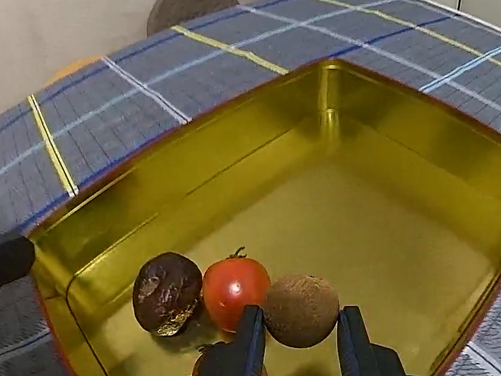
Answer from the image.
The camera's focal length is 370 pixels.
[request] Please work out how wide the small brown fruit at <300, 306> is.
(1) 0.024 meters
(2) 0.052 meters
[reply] 1
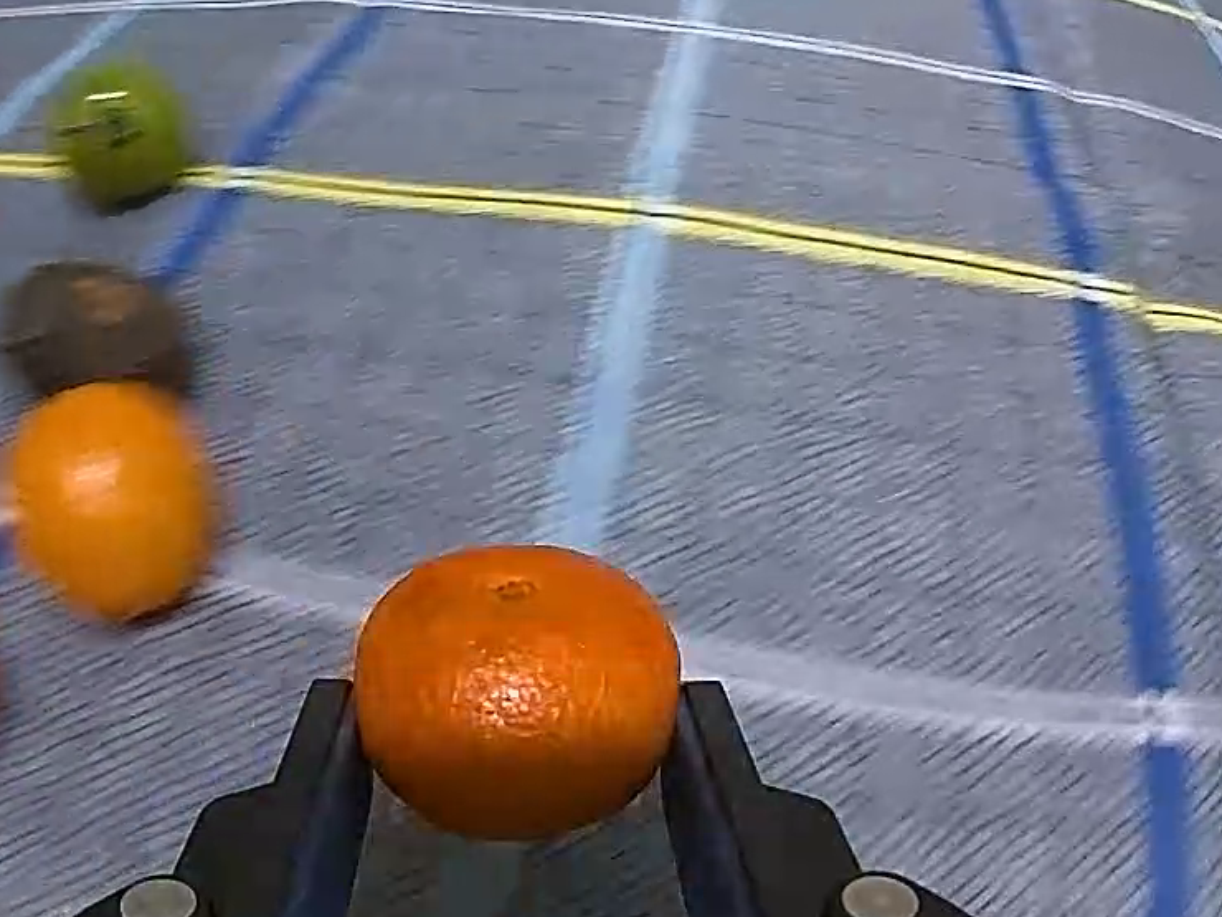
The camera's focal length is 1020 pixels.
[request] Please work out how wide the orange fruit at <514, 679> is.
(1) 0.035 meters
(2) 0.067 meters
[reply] 1
